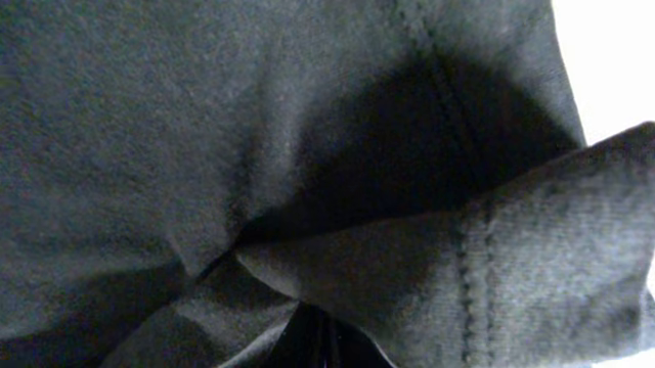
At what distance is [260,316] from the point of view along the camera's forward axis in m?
0.097

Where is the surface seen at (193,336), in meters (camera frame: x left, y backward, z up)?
(0.041, -0.103, -0.048)

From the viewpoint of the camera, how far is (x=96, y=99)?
0.078m

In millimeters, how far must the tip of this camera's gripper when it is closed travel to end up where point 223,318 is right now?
31

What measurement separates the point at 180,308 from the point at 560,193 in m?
0.104

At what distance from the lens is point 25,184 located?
0.270ft

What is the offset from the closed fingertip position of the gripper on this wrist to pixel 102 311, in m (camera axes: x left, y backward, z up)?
(0.067, -0.005, -0.004)

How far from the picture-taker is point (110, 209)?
86 mm

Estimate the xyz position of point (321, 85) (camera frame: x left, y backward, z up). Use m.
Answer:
(0.001, -0.081, 0.024)

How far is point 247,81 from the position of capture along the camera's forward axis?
7.8cm

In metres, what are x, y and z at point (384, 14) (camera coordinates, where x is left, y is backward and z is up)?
(-0.014, -0.076, 0.039)

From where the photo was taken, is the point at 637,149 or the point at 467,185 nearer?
the point at 637,149

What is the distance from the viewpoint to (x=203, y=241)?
0.091 m

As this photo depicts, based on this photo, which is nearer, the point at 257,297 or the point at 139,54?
the point at 139,54

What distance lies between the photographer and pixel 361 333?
0.066 m

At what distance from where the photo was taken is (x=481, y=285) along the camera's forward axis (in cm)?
7.5

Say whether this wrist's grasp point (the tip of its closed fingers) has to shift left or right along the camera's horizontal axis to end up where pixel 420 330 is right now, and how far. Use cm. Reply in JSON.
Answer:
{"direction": "right", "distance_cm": 2.2}

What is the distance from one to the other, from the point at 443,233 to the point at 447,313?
18mm

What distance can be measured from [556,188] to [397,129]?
3.8cm

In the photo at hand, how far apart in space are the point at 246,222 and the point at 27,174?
0.179 ft

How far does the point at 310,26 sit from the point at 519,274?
7.3 cm

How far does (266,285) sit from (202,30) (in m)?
0.067

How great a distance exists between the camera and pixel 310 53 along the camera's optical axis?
78mm
